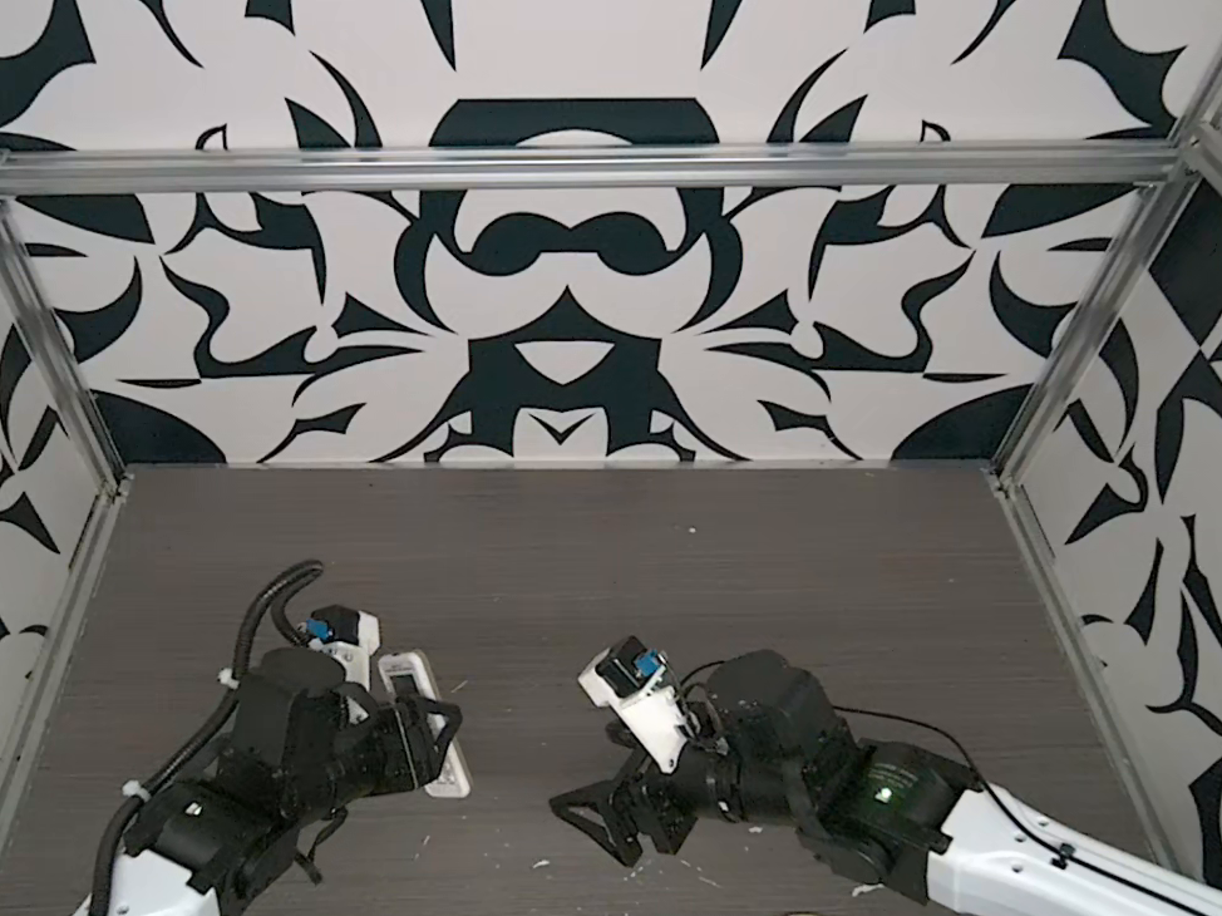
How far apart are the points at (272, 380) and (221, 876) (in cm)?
76.1
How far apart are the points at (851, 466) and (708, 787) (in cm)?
75.2
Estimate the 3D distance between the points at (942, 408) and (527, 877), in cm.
79.4
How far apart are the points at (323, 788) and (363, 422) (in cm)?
66.3
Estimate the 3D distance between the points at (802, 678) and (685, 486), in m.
0.696
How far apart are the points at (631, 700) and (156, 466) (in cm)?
85.3
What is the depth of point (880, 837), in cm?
55.0
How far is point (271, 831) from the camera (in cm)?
57.5
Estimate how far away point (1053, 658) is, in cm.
106.6
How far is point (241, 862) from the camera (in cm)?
55.7
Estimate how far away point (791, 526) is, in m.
1.206
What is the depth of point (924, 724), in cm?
63.2
